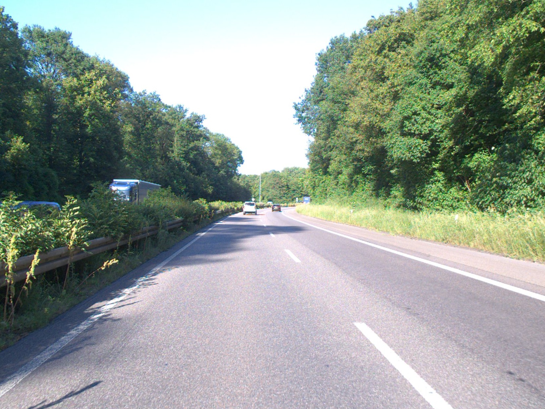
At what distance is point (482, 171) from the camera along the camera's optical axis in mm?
29480

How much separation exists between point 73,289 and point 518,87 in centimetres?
1679

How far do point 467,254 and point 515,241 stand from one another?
1.45 metres

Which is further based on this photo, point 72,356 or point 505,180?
point 505,180

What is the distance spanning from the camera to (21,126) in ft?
177

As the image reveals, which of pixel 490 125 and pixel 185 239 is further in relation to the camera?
pixel 490 125

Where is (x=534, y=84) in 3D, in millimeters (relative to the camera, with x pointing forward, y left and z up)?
(23272, -10643, 4658)

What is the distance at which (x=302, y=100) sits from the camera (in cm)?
7750

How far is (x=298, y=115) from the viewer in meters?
77.9

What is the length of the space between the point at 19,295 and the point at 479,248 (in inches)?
636

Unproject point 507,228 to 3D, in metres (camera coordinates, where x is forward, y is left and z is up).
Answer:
(18.81, -7.72, -0.75)

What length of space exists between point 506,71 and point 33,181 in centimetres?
4783

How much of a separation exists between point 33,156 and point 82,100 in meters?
20.4

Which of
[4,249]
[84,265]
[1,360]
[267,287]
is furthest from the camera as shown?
[84,265]

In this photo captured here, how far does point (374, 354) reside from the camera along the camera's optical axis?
19.5ft

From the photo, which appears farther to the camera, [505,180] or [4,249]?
[505,180]

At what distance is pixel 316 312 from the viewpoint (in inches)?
323

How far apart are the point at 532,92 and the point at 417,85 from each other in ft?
41.8

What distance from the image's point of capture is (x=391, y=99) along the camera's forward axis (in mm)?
36565

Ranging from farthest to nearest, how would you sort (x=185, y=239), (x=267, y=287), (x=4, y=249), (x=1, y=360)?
(x=185, y=239)
(x=267, y=287)
(x=4, y=249)
(x=1, y=360)

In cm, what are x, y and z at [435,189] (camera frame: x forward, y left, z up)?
(3484, -993, 89)

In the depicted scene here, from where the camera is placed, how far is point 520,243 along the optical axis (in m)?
17.2

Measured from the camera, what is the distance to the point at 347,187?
66358 mm
